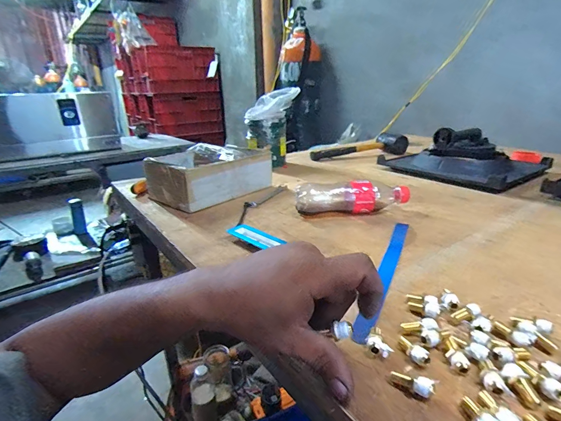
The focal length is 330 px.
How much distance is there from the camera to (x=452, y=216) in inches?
21.34

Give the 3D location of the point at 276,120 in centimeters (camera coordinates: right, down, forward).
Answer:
(-1.1, -23.4, 84.8)

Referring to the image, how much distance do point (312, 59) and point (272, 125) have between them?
892 millimetres

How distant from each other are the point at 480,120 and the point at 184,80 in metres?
1.777

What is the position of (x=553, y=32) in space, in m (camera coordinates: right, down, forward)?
(0.870, -0.567, 1.038)

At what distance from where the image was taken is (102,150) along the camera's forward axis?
1548mm

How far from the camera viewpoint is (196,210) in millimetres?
585

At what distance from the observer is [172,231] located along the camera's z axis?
509 mm

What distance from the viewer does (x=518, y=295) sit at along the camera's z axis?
336mm

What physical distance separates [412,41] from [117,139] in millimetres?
1449

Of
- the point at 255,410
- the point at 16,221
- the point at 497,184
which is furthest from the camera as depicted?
the point at 16,221

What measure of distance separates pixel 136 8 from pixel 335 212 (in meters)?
2.515

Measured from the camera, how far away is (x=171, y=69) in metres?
2.101

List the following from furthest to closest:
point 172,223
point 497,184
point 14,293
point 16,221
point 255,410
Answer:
point 16,221 > point 14,293 > point 255,410 > point 497,184 > point 172,223

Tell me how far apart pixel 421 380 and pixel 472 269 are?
0.211 metres

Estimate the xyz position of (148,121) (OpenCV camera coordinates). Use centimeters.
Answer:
(-88.8, -59.7, 218.3)

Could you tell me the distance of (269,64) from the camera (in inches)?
76.67

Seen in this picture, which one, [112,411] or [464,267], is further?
[112,411]

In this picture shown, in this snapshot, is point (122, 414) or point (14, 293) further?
point (14, 293)

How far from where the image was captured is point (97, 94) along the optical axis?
1.453 m

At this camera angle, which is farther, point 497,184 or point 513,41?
point 513,41

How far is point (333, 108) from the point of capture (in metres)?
1.643

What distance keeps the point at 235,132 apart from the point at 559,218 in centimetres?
199.5
